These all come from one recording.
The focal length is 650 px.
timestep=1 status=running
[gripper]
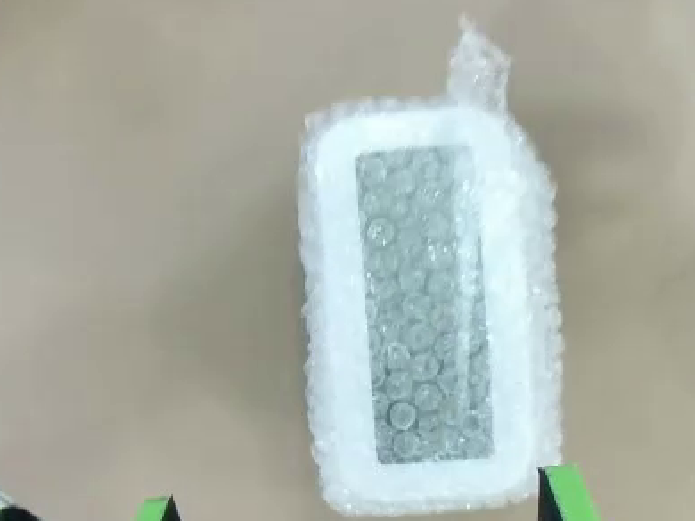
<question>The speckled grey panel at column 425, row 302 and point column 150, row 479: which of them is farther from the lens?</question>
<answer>Point column 150, row 479.</answer>
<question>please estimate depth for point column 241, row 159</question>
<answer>Roughly 28.5 cm.</answer>
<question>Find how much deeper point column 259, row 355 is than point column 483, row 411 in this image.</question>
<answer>Roughly 8.2 cm.</answer>
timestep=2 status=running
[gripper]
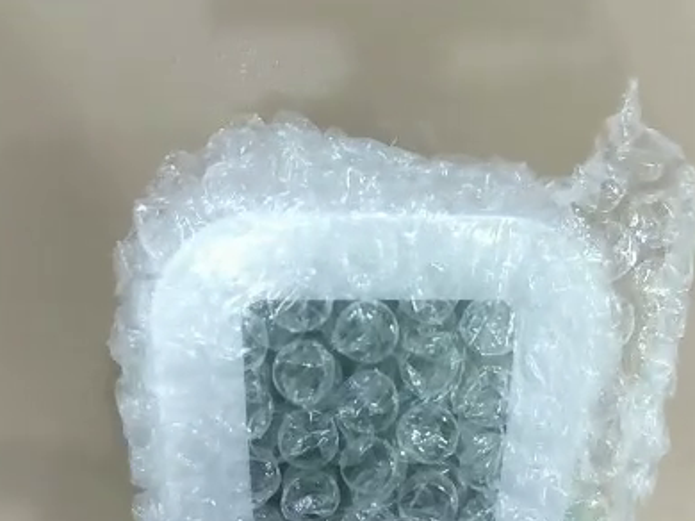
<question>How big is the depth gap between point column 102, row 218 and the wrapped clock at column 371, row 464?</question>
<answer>Roughly 4.7 cm.</answer>
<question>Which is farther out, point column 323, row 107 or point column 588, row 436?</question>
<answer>Point column 323, row 107.</answer>
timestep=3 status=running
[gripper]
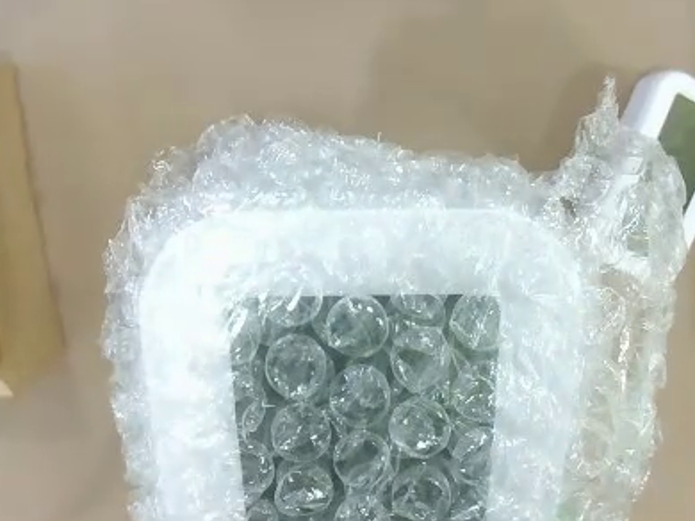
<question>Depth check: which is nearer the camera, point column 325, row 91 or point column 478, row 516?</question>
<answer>Point column 478, row 516.</answer>
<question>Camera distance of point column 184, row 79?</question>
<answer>Roughly 44.6 cm.</answer>
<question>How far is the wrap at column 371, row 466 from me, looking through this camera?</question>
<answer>Roughly 9.1 cm.</answer>
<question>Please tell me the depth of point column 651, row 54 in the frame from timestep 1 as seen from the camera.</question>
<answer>Roughly 24.7 cm.</answer>
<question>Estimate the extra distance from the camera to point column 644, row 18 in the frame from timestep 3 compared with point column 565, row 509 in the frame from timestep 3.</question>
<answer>Roughly 30.8 cm.</answer>
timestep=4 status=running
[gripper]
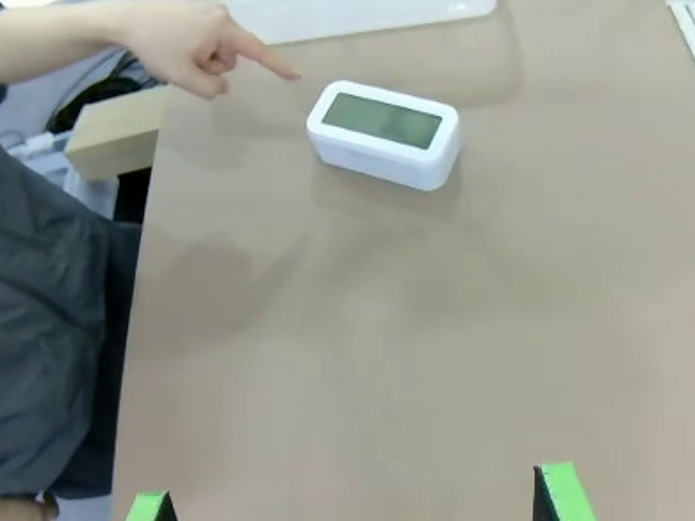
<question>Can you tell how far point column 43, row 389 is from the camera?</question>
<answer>Roughly 61.8 cm.</answer>
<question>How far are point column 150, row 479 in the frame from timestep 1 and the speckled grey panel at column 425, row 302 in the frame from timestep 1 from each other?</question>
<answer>Roughly 19.2 cm.</answer>
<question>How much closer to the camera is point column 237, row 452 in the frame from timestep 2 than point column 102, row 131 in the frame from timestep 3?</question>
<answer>37.1 cm.</answer>
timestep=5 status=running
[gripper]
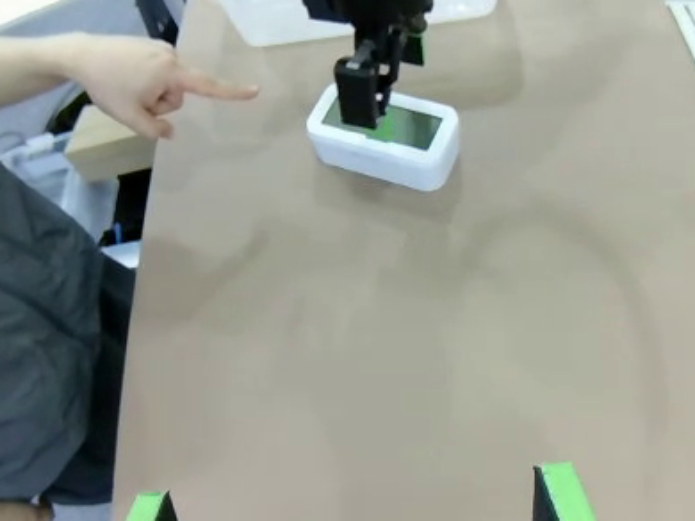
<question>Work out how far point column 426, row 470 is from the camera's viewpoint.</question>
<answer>Roughly 48.2 cm.</answer>
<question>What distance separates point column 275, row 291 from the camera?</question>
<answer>Roughly 58.1 cm.</answer>
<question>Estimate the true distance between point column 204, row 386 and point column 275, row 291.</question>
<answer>Roughly 10.6 cm.</answer>
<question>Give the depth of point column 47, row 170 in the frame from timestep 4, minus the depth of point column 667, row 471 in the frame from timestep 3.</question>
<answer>138.9 cm.</answer>
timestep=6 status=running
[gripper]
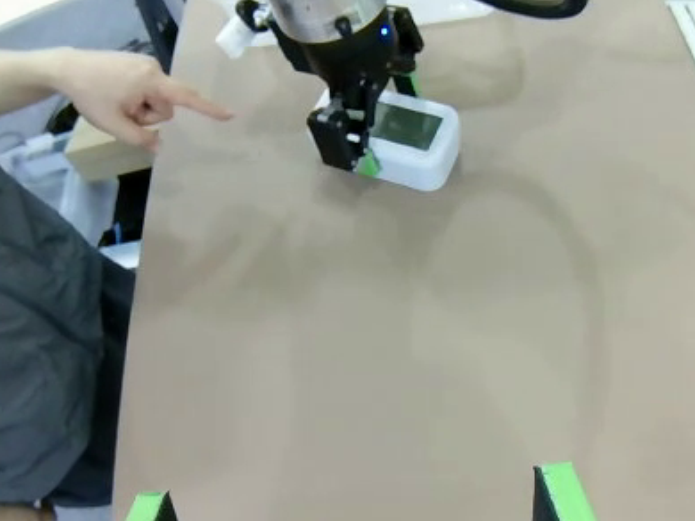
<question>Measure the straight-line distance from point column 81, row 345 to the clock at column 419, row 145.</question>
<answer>Roughly 42.5 cm.</answer>
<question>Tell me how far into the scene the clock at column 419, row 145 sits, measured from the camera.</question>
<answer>Roughly 57.0 cm.</answer>
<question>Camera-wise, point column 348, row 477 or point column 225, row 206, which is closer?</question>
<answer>Point column 348, row 477.</answer>
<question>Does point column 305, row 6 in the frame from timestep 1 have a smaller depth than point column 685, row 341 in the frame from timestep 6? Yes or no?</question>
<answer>Yes.</answer>
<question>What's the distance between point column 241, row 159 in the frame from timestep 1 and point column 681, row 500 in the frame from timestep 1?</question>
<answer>Roughly 26.2 cm.</answer>
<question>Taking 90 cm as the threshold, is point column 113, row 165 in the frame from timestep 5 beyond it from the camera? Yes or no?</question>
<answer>Yes.</answer>
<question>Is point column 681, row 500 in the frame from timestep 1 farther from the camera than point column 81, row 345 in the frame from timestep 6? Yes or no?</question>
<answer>No.</answer>
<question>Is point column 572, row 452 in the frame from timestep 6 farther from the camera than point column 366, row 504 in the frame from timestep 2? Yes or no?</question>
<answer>Yes.</answer>
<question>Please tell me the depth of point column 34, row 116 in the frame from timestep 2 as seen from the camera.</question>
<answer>Roughly 12.9 cm.</answer>
